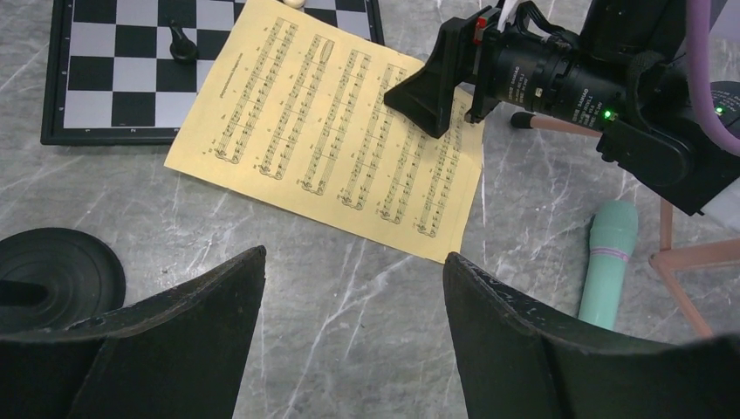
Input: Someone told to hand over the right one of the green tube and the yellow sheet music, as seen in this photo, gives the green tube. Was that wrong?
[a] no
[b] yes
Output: a
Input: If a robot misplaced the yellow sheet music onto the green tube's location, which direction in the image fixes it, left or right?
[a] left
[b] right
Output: a
